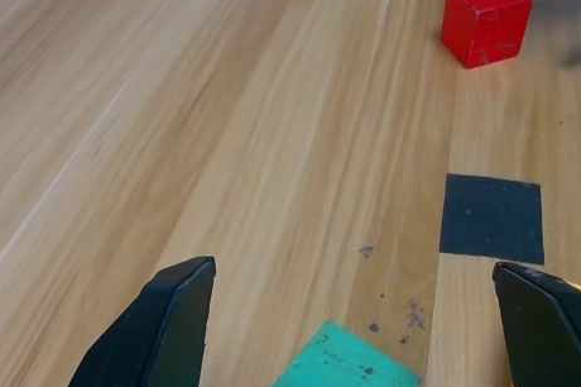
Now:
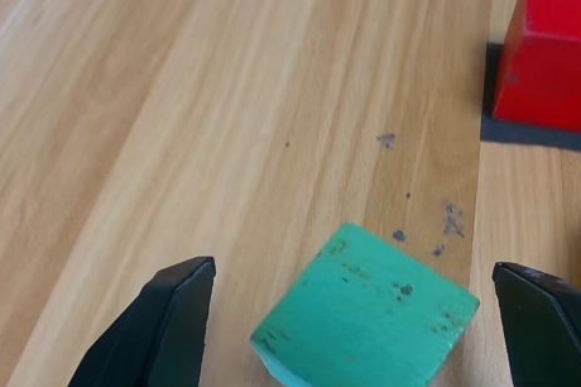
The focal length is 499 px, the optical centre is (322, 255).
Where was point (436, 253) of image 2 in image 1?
[402, 341]
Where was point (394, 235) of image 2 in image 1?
[370, 327]
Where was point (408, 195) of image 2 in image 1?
[382, 295]
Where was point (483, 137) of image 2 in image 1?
[441, 249]
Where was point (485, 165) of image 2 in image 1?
[442, 271]
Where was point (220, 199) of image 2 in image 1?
[236, 297]
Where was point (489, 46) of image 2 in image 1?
[448, 176]
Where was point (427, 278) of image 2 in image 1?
[383, 362]
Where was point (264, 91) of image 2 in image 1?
[272, 211]
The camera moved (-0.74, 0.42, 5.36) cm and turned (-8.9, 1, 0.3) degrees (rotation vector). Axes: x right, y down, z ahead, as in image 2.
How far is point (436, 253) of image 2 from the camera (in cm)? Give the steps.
Same point in image 1: (402, 341)
Lens distortion: small
Corrected for the turn = (402, 341) rotated by (8.9, -1, -0.3) degrees = (392, 262)
Shift in x = 392 - 436 = -44 px
Pixels from centre = 392 - 322 = 70 px
Depth = (focal length * move right - pixels from centre * move ahead) / shift = (499 * (-0.74) - 70 * 5.36) / (-44) = (-369.26 - 375.2) / (-44) = -744.46 / (-44) = 16.9 cm
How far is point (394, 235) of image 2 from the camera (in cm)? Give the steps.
Same point in image 1: (370, 327)
Lens distortion: small
Corrected for the turn = (370, 327) rotated by (8.9, -1, -0.3) degrees = (361, 249)
Shift in x = 361 - 394 = -33 px
Pixels from centre = 361 - 322 = 39 px
Depth = (focal length * move right - pixels from centre * move ahead) / shift = (499 * (-0.74) - 39 * 5.36) / (-33) = (-369.26 - 209.04) / (-33) = -578.3 / (-33) = 17.5 cm
